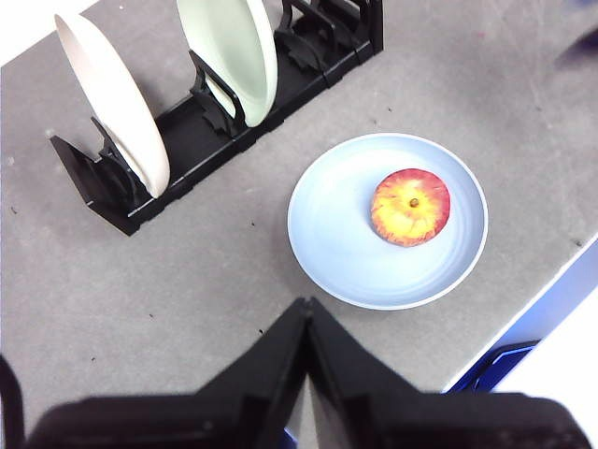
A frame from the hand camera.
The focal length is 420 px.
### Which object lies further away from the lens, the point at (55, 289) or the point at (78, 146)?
the point at (78, 146)

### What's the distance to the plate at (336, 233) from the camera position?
about 0.451m

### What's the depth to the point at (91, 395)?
about 0.429m

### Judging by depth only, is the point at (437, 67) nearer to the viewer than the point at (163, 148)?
nope

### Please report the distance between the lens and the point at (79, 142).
about 0.578m

